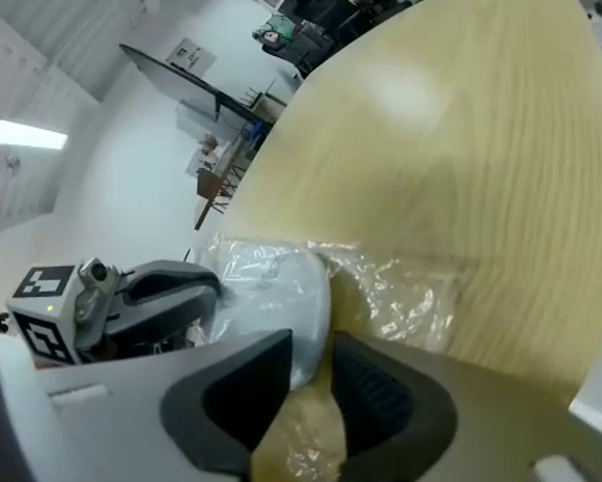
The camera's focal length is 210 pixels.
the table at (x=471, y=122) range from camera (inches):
3.5
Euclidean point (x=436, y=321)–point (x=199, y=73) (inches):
140.6
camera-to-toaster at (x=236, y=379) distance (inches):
not in this picture
